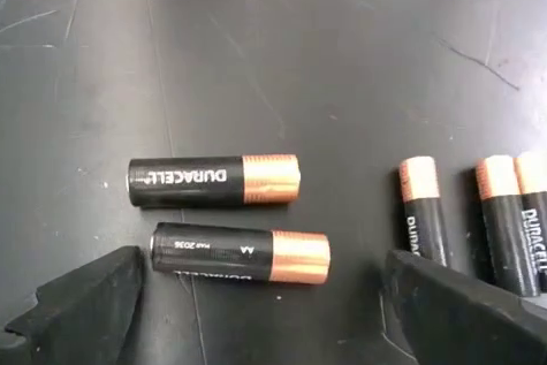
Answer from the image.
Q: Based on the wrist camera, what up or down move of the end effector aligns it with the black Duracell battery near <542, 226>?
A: 0.9 centimetres up relative to the gripper axis.
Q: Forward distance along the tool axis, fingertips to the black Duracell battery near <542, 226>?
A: Estimated 1.1 centimetres.
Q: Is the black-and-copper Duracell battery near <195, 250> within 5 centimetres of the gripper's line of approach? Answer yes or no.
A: yes
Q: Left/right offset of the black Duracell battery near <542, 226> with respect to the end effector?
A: 8.9 centimetres right or so.
